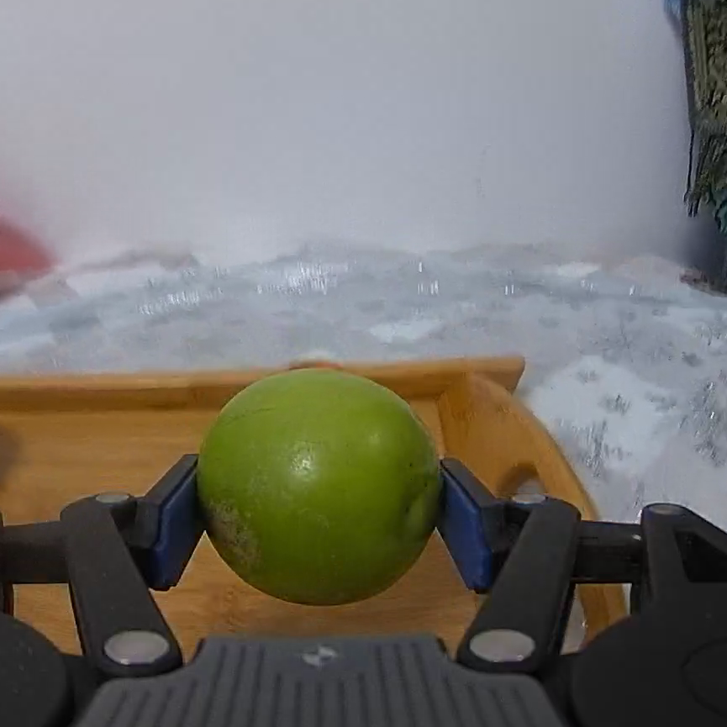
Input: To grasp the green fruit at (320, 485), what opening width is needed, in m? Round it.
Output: 0.05
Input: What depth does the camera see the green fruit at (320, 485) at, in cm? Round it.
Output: 11
